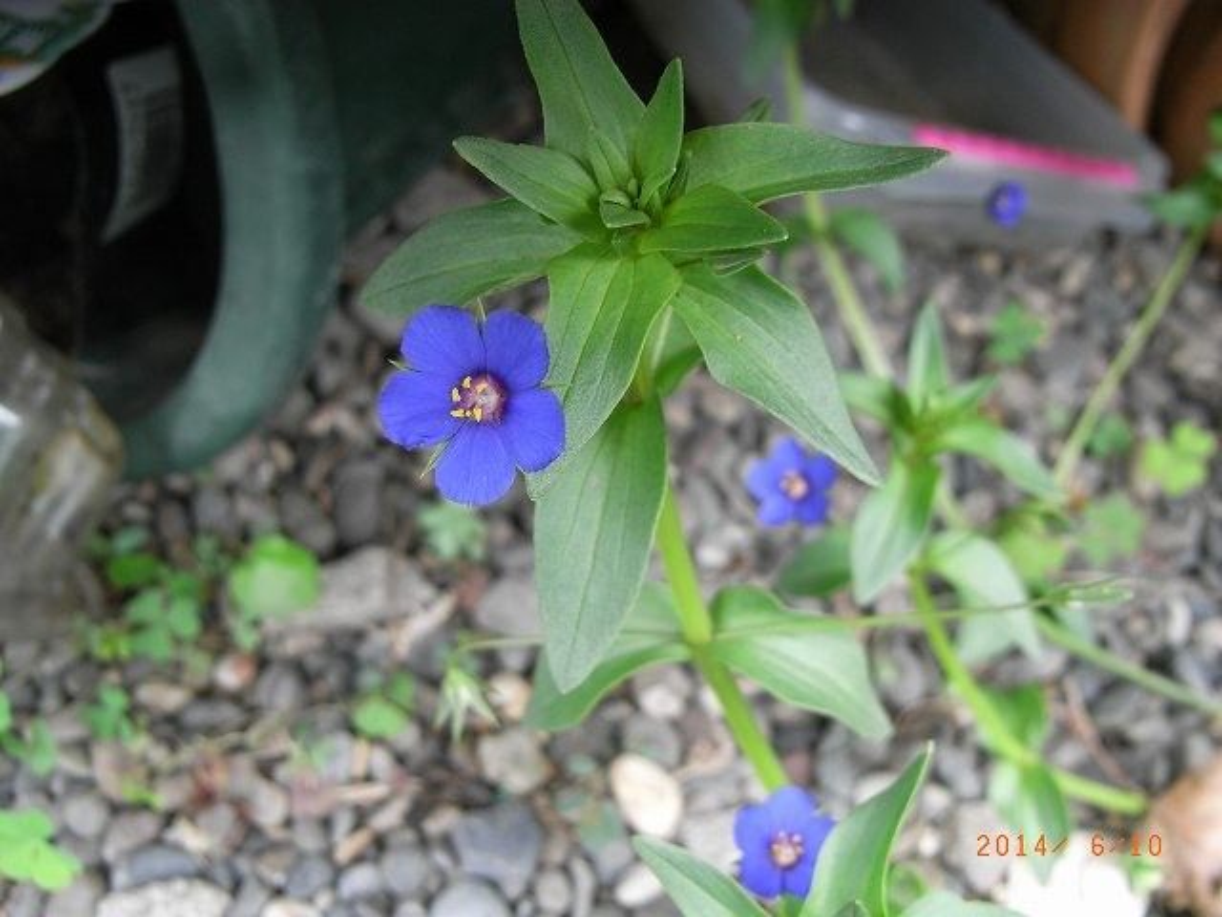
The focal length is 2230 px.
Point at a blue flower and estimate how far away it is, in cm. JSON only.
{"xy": [474, 400], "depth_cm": 25.2}
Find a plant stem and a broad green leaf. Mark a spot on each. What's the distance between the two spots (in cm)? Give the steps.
Plant stem: at (827, 247), depth ≈ 37.7 cm
Broad green leaf: at (600, 537), depth ≈ 26.6 cm
Offset across the image ≈ 5.9 cm
Depth offset = 37.7 − 26.6 = 11.1 cm
Distance = √(offset across the image² + depth offset²) = √(5.9² + 11.1²) = 12.6 cm
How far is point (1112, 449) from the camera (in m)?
0.39
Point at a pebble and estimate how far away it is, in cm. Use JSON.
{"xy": [646, 795], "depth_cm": 33.1}
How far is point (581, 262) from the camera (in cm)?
25.8
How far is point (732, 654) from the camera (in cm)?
29.9
